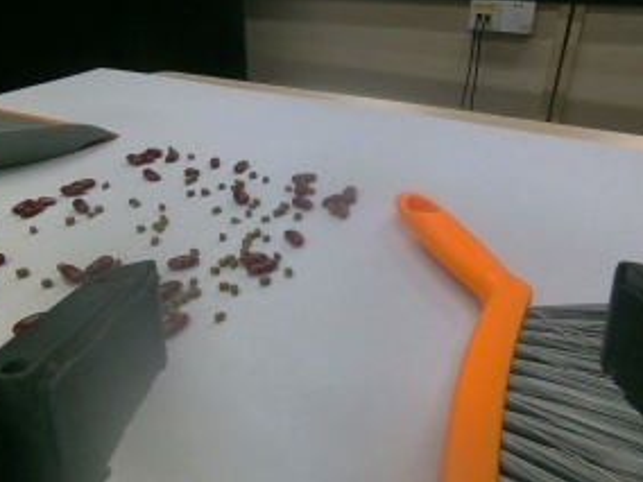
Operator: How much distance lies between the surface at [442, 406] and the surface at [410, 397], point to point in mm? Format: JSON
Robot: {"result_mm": 11}
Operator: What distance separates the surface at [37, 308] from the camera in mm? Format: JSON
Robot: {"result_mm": 226}
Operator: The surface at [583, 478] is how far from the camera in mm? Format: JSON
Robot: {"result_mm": 145}
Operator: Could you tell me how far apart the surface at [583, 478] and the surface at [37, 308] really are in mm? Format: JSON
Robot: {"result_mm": 227}
